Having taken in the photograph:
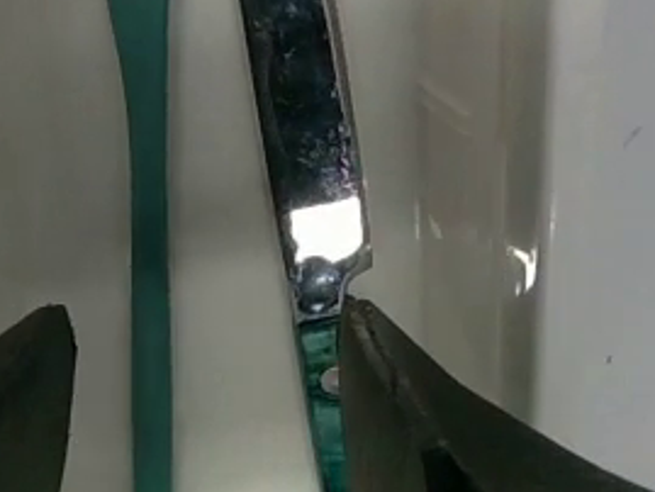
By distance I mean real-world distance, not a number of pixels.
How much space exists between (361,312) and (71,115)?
0.073 meters

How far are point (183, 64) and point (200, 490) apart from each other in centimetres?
9.4

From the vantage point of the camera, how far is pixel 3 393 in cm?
10.3

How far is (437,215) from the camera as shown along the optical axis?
190 millimetres

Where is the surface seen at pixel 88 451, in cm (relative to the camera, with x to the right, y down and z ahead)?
(-5.1, 4.4, 20.3)

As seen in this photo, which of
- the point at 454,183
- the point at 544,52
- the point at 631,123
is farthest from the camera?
the point at 631,123

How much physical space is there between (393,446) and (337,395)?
10.1cm

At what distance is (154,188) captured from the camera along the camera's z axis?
7.24 inches

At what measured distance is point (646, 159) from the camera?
0.203m

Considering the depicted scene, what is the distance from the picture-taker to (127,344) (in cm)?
19.6

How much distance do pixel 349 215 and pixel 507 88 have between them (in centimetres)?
5.3

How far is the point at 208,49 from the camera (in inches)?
6.94

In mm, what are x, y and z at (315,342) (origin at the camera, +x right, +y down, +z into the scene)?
(-3, 19, 196)

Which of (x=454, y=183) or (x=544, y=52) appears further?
(x=454, y=183)

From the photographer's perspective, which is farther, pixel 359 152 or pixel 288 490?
pixel 288 490

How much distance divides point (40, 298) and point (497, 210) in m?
0.091

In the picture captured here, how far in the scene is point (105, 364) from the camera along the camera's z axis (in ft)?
0.645

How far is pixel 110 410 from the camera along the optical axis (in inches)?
7.91

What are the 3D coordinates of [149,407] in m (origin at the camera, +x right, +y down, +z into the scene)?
(-0.037, 0.034, 0.201)

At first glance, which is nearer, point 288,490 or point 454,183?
point 454,183

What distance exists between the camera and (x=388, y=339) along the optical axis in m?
0.125

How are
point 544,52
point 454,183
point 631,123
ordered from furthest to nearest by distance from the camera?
point 631,123 → point 454,183 → point 544,52

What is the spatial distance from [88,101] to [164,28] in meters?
0.020
